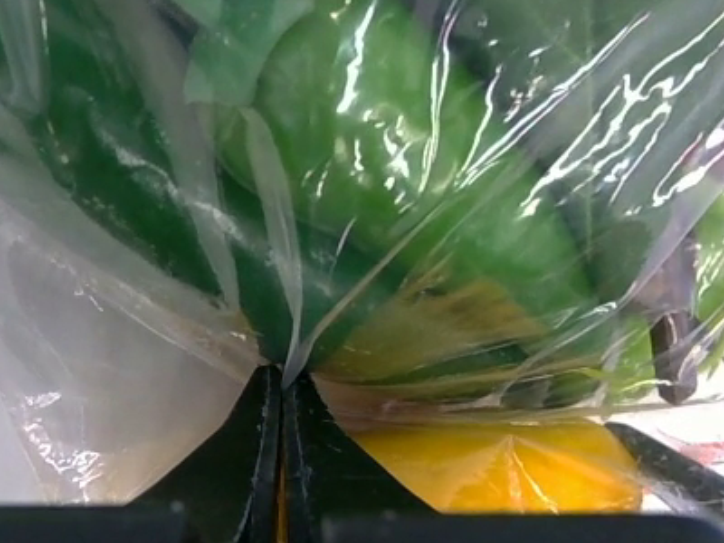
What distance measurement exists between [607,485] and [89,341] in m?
0.118

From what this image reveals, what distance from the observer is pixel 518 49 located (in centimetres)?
13.7

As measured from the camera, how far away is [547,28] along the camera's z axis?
13.8 centimetres

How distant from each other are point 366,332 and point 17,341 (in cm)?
7.3

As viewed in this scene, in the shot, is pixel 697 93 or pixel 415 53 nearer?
pixel 415 53

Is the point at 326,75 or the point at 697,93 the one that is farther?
the point at 697,93

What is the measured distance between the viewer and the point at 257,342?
0.466 ft

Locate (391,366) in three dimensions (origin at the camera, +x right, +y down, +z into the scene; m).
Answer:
(0.006, 0.020, 0.149)

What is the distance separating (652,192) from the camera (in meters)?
0.156

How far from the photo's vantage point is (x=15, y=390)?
14.3 centimetres

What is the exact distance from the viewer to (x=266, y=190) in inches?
5.18

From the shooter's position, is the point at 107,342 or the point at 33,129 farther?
the point at 107,342

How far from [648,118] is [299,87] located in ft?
0.242

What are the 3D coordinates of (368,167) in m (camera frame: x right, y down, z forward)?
(0.001, -0.019, 0.130)

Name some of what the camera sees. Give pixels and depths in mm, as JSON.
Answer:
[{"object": "orange-yellow pepper", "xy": [493, 467], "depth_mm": 154}]

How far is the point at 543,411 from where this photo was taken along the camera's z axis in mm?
169

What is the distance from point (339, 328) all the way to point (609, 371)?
0.222ft

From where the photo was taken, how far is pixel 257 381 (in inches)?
5.27
